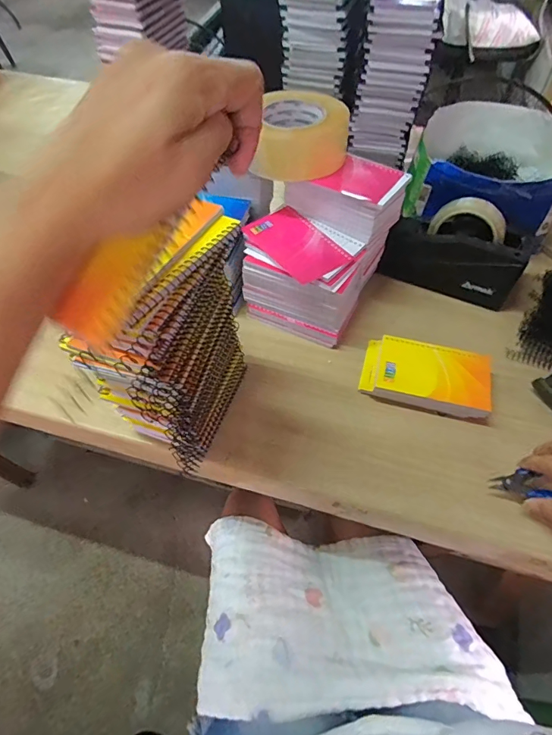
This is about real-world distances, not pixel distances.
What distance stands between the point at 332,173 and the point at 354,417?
1.005 feet

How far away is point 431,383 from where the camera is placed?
0.497 m

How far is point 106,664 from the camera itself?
1143mm

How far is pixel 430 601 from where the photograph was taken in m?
0.539

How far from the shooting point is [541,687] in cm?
90.3

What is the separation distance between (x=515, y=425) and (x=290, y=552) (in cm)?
34.9

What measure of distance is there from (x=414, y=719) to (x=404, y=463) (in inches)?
10.04

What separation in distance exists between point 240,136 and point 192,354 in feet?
0.634

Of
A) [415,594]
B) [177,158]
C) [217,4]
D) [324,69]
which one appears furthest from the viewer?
[217,4]

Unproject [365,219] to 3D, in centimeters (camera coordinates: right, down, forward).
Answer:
(10.8, -17.7, 50.5)

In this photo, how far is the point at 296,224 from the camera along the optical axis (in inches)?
21.79

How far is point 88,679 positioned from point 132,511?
0.435 meters

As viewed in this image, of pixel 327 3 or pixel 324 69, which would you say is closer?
pixel 327 3

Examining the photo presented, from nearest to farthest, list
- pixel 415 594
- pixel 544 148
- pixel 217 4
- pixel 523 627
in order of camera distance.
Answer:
1. pixel 415 594
2. pixel 544 148
3. pixel 523 627
4. pixel 217 4

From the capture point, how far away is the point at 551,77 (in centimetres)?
179.9

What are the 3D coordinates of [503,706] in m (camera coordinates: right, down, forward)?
(0.248, 0.371, 0.462)

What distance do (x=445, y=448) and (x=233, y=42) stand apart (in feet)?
8.256

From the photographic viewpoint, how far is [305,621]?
54.0cm

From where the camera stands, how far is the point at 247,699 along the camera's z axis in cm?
47.1

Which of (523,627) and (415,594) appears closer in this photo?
(415,594)

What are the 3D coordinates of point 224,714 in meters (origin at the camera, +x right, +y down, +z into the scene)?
(-0.058, 0.387, 0.471)

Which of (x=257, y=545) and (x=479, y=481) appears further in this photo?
(x=257, y=545)

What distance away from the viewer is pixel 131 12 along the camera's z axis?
0.646m
